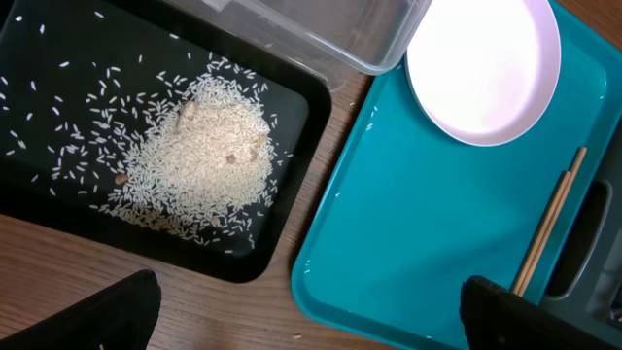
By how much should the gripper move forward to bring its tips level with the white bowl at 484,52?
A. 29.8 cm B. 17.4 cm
A.
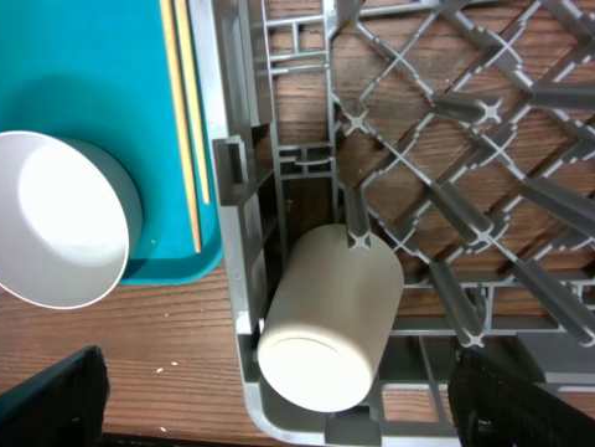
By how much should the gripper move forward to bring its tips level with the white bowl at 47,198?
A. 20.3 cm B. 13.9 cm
A.
